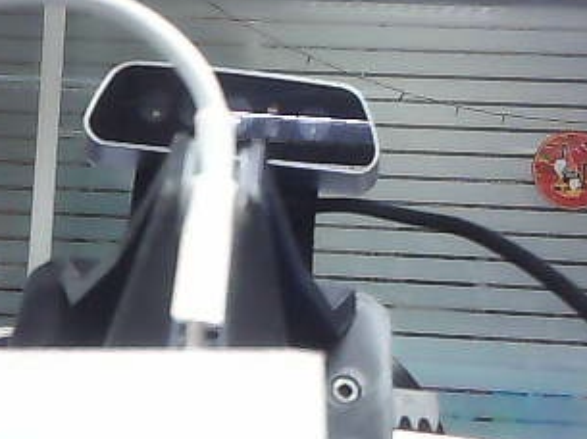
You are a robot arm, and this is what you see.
Q1. camera-to-spot at (395, 81) minus camera-to-spot at (60, 380)? A rough figure will do. Use a full sentence.
A1. The front-to-back separation from the spot at (60, 380) back to the spot at (395, 81) is 100 centimeters.

Q2. camera to the spot at (405, 114) longer than camera to the spot at (222, 413)? Yes or no?
A2. yes

Q3. Is the distance from the camera to the spot at (141, 361) smaller than the distance from the camera to the spot at (559, 145)? Yes or no?
A3. yes

Q4. Where along the depth axis is the spot at (64, 399), counting from the camera? A rough figure will do. Use a full sentence.
A4. The spot at (64, 399) lies at roughly 8 centimeters from the camera.

Q5. Give an estimate of the distance between the spot at (222, 413) and the spot at (395, 81). A rough figure will do. Use a full sentence.
A5. The actual distance between the spot at (222, 413) and the spot at (395, 81) is close to 102 centimeters.

